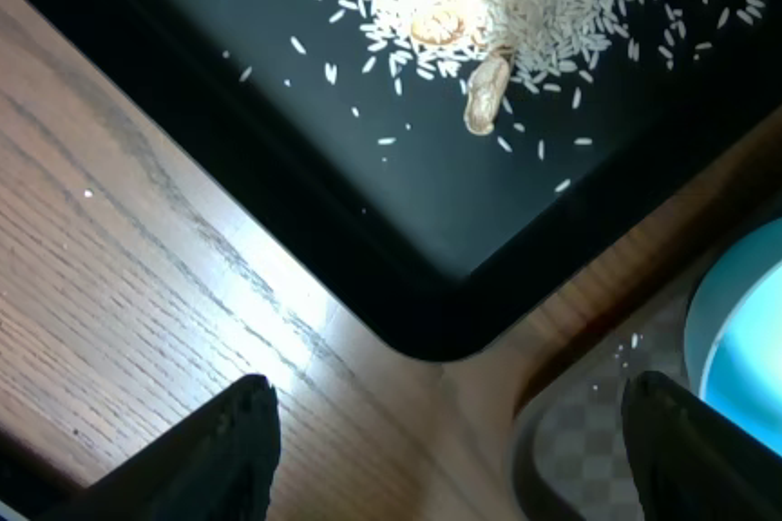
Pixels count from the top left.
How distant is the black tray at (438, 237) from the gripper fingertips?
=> 5.2 in from the fingertips.
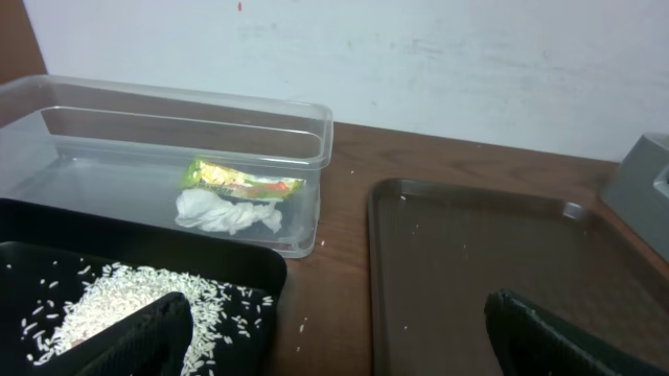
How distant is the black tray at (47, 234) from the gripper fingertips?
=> 12.5 in from the fingertips.
